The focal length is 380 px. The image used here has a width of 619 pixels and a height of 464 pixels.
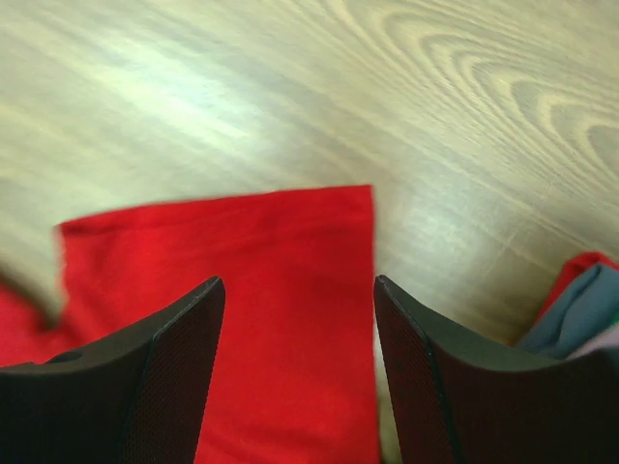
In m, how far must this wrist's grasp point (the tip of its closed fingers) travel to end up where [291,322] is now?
0.063

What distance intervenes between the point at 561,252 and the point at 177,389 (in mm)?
185

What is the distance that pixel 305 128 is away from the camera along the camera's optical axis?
18.6cm

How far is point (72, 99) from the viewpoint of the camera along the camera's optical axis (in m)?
0.193

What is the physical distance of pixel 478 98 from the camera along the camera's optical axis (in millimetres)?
176

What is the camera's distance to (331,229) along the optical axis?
194 millimetres

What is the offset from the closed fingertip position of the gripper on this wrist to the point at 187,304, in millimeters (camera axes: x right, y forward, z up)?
(-31, -36, -1)

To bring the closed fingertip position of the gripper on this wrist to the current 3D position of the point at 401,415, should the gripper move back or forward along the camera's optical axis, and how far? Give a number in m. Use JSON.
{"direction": "back", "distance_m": 0.043}

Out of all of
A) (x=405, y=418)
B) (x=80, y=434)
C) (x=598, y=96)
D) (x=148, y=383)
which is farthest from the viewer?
(x=598, y=96)

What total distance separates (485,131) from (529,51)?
1.55 inches

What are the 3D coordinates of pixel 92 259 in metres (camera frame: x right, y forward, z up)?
(-0.121, 0.206, -0.014)

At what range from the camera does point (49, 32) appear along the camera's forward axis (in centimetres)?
18.7

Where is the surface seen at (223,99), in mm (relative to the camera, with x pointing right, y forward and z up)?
(-43, 186, 67)

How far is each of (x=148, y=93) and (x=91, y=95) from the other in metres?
0.031

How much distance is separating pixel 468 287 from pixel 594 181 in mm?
77

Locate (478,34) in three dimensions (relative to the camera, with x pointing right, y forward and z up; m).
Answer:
(0.076, 0.171, 0.091)

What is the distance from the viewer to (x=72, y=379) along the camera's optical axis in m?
0.057

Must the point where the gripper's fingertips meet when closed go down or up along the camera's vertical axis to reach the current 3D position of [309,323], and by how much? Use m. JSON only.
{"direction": "down", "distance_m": 0.029}

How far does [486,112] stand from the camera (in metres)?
0.177

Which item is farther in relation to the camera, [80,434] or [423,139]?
[423,139]

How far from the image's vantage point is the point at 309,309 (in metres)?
0.203

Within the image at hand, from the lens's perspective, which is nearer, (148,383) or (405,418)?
(148,383)

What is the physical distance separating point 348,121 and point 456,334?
0.410ft

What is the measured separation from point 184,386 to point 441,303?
13.9 centimetres

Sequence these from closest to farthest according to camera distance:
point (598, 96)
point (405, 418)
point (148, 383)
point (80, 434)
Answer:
point (80, 434), point (148, 383), point (405, 418), point (598, 96)

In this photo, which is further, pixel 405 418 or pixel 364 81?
pixel 364 81

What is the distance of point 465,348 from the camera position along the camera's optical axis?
77 millimetres
